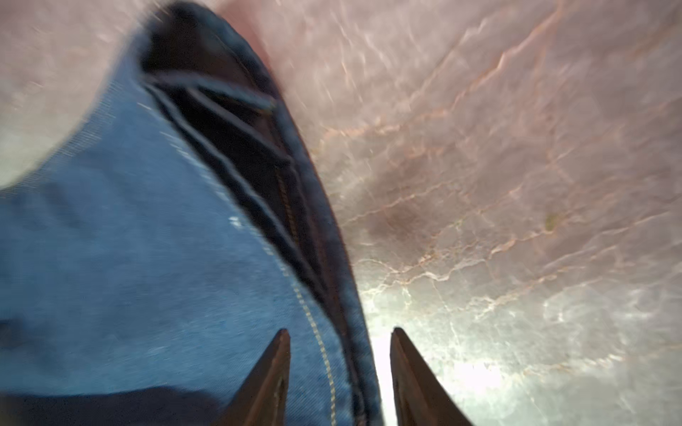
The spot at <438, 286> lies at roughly 5.2 in from the camera.
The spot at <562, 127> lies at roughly 4.7 in from the camera.
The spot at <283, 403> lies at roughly 3.3 in from the camera.
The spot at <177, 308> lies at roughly 6.2 in from the camera.
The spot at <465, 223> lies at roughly 5.1 in from the camera.
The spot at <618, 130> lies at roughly 4.4 in from the camera.
